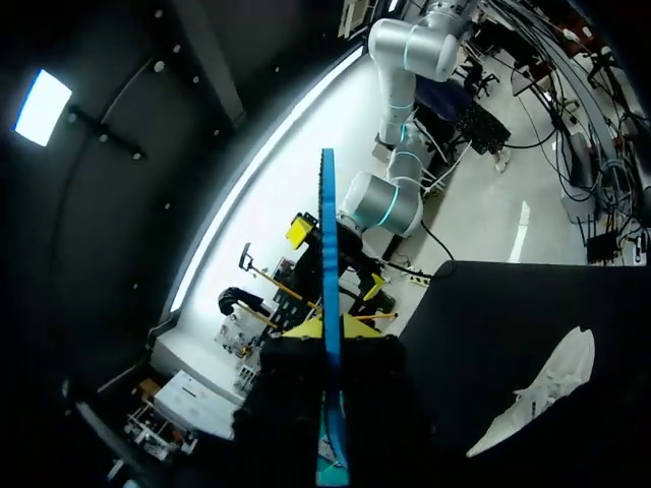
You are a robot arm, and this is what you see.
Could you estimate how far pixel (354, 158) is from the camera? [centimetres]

I'd estimate 322 cm.

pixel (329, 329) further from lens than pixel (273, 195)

Nope.

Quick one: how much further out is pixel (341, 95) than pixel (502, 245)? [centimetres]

The gap is 204 cm.

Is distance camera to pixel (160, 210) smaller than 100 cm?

Nope.

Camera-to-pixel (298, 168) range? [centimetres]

It's 317 cm away.

